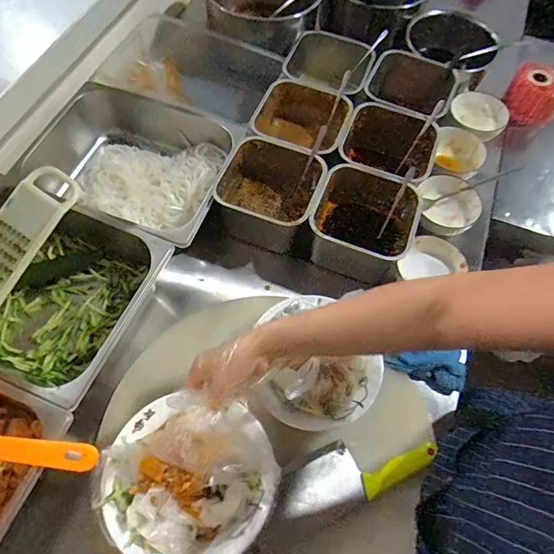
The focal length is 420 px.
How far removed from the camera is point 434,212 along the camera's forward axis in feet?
2.500

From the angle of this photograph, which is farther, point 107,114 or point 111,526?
point 107,114

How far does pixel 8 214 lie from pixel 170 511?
0.487m

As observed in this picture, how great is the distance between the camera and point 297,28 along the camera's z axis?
88.3cm

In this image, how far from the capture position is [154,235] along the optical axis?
632 mm

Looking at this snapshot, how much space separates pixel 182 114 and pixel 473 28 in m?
0.705

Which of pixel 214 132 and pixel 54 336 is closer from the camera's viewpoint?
pixel 54 336

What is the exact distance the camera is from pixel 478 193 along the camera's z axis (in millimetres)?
776

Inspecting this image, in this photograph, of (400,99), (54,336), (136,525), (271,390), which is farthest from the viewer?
(400,99)

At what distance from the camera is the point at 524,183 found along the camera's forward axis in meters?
0.825

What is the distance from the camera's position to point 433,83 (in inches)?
34.89

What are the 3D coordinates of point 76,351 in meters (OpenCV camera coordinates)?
(-0.299, 0.111, 0.636)

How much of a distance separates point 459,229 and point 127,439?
613mm

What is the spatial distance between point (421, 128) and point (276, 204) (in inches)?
12.17

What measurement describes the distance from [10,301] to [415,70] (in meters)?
0.861

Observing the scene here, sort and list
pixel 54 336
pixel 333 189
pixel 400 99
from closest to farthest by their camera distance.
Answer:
pixel 54 336, pixel 333 189, pixel 400 99

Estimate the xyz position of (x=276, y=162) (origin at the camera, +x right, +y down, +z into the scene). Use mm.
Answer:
(-2, -201, 746)

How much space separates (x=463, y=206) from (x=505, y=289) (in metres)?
0.445

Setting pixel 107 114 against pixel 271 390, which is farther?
pixel 107 114

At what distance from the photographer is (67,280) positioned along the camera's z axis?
69.4cm

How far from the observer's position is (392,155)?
0.842 m

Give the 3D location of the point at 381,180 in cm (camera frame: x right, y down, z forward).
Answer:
(17.6, -16.3, 71.9)

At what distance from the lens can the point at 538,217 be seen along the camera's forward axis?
82.5 centimetres
